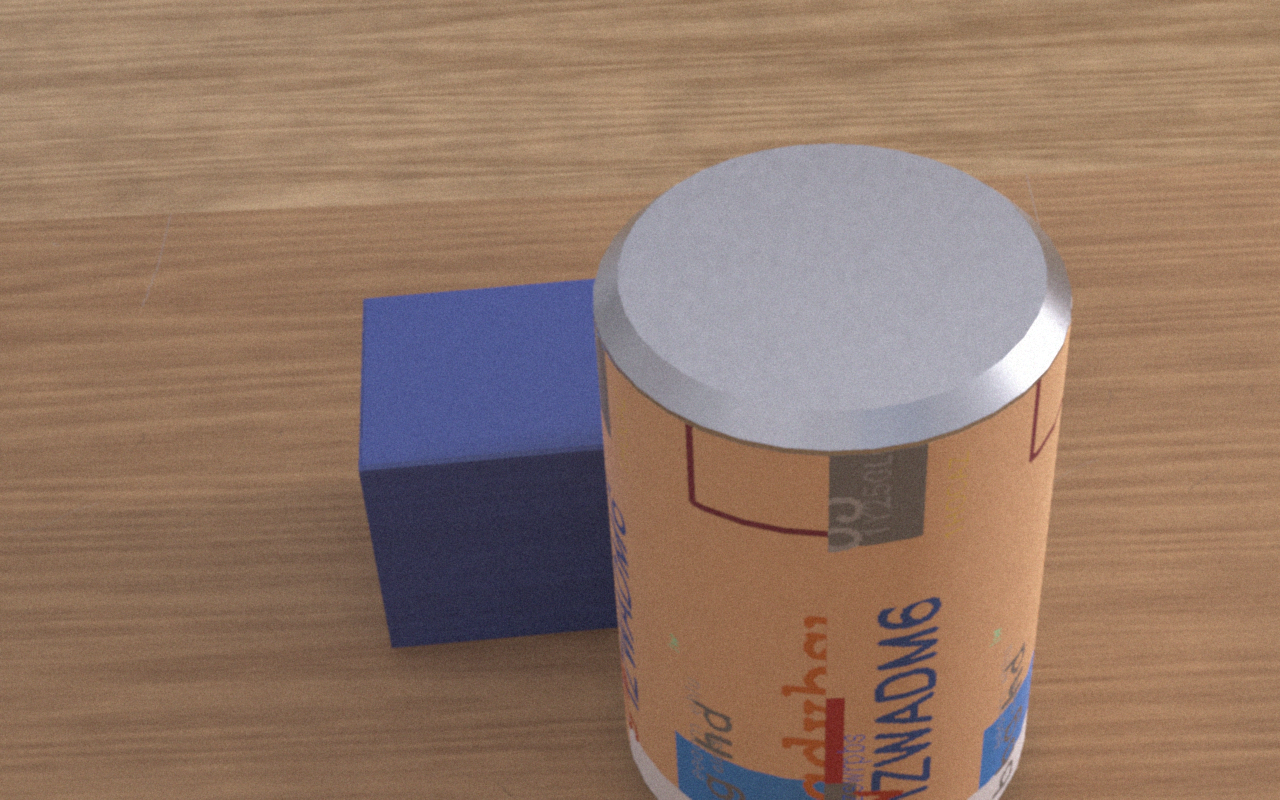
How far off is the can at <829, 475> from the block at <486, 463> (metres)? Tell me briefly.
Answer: Close to 0.100 m.
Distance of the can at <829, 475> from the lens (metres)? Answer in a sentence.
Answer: It's 0.309 m away.
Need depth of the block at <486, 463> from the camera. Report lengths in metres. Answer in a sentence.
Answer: The camera is 0.392 m from the block at <486, 463>.
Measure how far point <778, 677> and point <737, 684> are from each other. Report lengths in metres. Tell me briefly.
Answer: Roughly 0.008 m.
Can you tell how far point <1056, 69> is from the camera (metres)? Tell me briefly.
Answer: About 1.777 m.
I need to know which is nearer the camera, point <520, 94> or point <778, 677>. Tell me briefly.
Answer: Point <778, 677>, I think.
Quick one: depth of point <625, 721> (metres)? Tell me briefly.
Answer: Close to 0.407 m.
